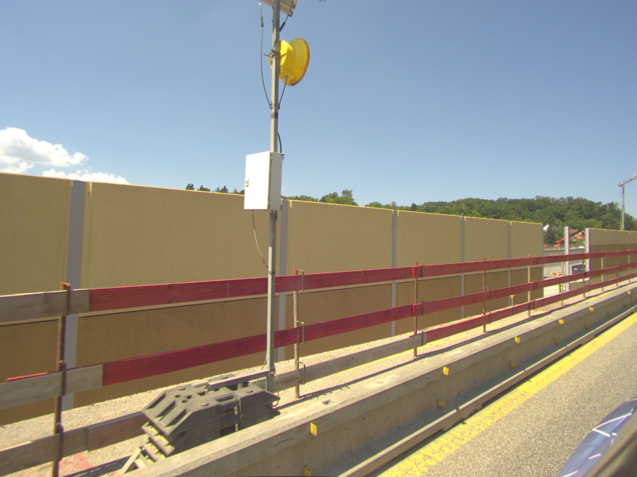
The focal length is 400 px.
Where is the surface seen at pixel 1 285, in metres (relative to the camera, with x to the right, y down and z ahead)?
(-5.28, 0.76, 6.22)

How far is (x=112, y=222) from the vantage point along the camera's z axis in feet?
24.5

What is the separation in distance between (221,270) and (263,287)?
4.16ft

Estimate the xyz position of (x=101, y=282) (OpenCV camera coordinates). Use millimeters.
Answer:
(-4168, 822, 7304)

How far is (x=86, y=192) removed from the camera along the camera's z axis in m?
7.19

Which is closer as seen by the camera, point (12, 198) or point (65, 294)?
point (12, 198)

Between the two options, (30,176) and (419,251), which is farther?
(419,251)

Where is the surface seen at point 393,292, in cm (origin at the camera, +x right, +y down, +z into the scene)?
(257, 179, 1385)

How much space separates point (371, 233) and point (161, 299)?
283 inches

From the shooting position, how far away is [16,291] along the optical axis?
635 cm

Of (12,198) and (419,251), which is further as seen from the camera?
(419,251)

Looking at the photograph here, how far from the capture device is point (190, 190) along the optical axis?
28.3ft

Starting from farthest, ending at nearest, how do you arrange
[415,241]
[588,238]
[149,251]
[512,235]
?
[588,238]
[512,235]
[415,241]
[149,251]

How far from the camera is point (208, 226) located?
29.4ft

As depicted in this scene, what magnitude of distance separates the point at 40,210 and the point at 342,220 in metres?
7.88

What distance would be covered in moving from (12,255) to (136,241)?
2081 millimetres

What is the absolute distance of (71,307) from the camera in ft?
22.8

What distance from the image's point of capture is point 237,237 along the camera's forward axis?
947 centimetres

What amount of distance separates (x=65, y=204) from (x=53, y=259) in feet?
3.24

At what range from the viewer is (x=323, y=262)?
37.7 feet

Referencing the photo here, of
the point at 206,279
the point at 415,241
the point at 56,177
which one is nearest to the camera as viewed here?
the point at 56,177

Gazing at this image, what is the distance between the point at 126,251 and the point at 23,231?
1.76 metres

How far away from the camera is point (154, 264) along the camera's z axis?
8034mm
